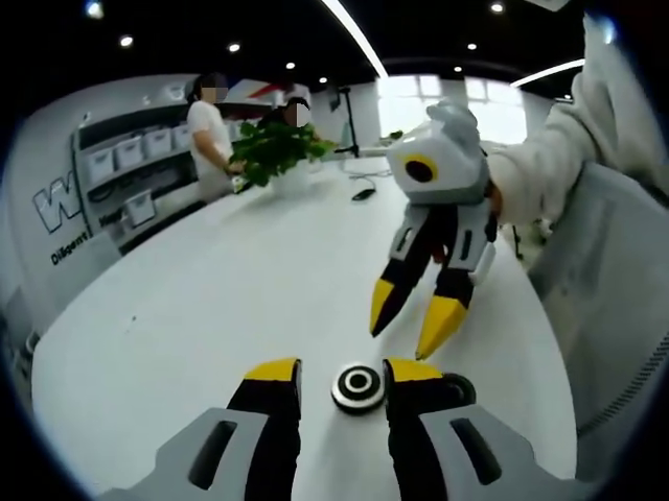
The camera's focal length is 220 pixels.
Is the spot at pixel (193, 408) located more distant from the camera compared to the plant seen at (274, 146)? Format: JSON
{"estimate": false}
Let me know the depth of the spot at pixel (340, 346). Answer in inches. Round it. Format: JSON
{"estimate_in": 8}
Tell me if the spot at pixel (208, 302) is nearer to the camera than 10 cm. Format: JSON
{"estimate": false}
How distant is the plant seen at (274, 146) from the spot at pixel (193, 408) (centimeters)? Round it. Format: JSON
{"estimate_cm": 69}
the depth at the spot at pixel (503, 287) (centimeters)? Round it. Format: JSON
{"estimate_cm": 22}
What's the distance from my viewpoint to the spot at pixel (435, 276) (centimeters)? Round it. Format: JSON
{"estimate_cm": 27}
